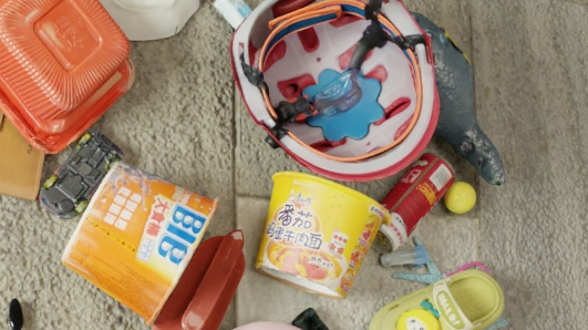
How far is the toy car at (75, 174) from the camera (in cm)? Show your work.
Opposite edges: (111, 140), (49, 213)
Physical size ≈ 10.2 cm
Size in pixels = √((111 − 49)² + (213 − 140)²) = 96 px
Focal length ≈ 1020 px
Depth = focal length × physical size ÷ size in pixels = 1020 × 10.2 ÷ 96 = 108.4 cm
